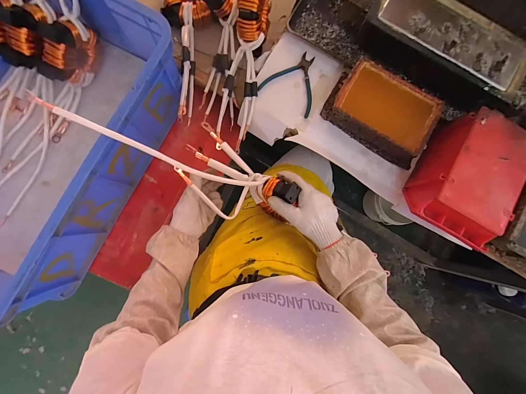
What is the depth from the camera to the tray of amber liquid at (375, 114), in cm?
55.1
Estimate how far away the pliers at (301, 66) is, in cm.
58.4
